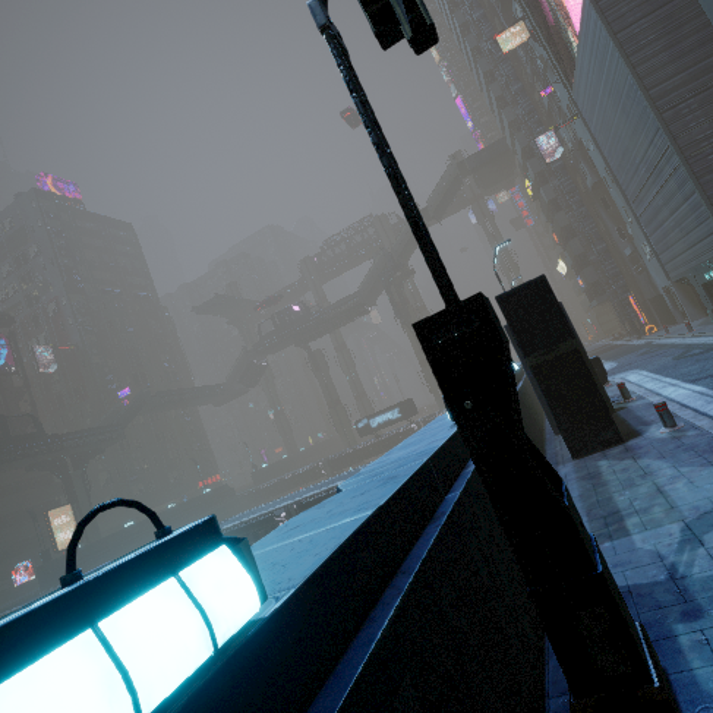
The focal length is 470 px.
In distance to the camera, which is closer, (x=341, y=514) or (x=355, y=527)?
(x=355, y=527)

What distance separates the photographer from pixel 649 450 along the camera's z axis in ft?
27.5

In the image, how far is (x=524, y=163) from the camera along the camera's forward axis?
159 feet

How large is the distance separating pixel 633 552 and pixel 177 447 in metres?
75.1

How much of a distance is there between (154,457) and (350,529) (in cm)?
7205

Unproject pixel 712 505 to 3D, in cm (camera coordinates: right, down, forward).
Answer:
(424, 177, 541)

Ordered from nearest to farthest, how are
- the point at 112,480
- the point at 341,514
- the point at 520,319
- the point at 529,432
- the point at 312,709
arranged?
1. the point at 312,709
2. the point at 341,514
3. the point at 520,319
4. the point at 529,432
5. the point at 112,480

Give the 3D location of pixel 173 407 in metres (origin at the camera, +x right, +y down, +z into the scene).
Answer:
(-24.53, 6.76, 65.51)

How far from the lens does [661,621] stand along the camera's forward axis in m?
3.94

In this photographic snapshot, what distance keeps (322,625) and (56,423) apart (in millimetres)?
73304

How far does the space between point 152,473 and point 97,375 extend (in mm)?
15371

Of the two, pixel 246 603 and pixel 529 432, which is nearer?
pixel 246 603

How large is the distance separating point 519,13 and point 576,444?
39.3 meters

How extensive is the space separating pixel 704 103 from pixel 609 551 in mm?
19208

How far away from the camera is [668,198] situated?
19.9 metres

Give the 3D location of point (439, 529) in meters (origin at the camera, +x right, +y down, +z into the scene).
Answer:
(0.58, 1.18, 3.25)

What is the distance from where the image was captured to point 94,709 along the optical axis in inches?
45.8

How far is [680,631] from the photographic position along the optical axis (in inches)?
147

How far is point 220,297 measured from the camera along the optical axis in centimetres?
7758

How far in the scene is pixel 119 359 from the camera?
6983 cm

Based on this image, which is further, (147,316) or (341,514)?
(147,316)

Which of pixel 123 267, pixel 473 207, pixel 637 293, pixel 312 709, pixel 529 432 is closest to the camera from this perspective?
pixel 312 709

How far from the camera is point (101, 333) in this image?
228 ft
